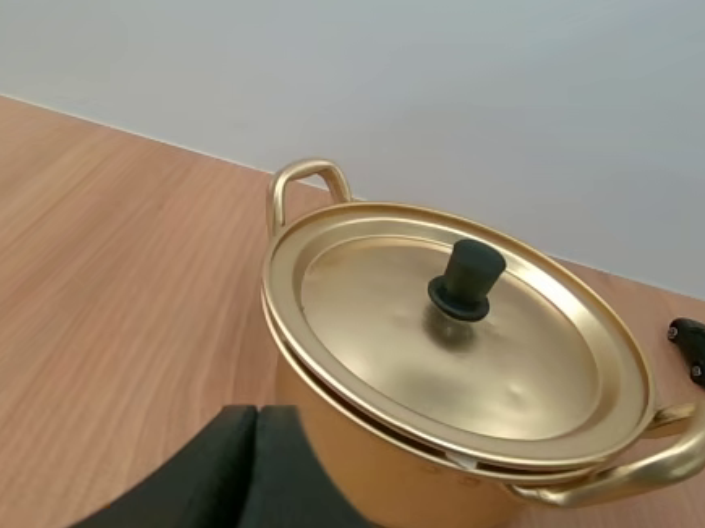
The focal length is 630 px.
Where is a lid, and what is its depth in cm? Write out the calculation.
Location: (524, 376)
Opposite edges: (268, 258), (650, 416)
Size in the image = sqrt((650 - 268)^2 + (416 - 258)^2) = 413 px
True size: about 15.2 cm
Depth = focal length * true size / size in the image = 630 * 15.2 / 413 = 23.2 cm
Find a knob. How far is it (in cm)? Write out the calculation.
Location: (459, 292)
Opposite edges: (449, 316), (484, 245)
Size in the image = sqrt((484 - 449)^2 + (316 - 245)^2) = 79 px
True size: about 3.1 cm
Depth = focal length * true size / size in the image = 630 * 3.1 / 79 = 24.7 cm
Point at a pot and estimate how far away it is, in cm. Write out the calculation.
Location: (467, 387)
Opposite edges: (263, 305), (682, 480)
Size in the image = sqrt((682 - 263)^2 + (480 - 305)^2) = 454 px
True size: about 14.4 cm
Depth = focal length * true size / size in the image = 630 * 14.4 / 454 = 20.0 cm
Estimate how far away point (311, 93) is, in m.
0.45
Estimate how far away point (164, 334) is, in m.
0.32
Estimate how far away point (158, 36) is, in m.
0.45
